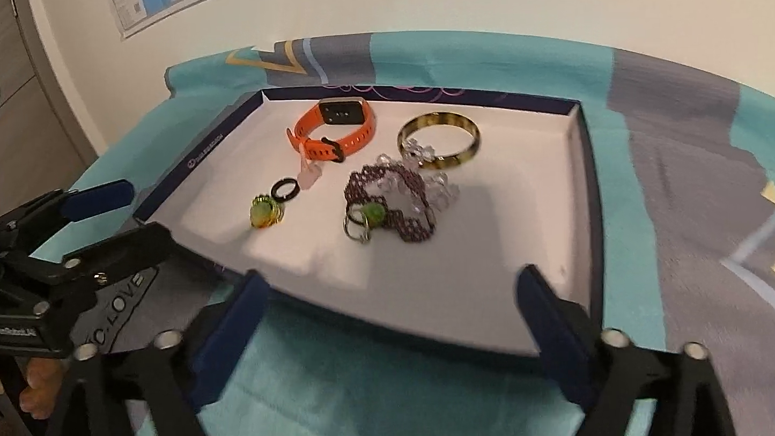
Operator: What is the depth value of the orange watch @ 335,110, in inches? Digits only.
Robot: 10.7
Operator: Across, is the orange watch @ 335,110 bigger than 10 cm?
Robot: nope
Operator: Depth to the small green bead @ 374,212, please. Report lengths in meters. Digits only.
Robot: 0.189
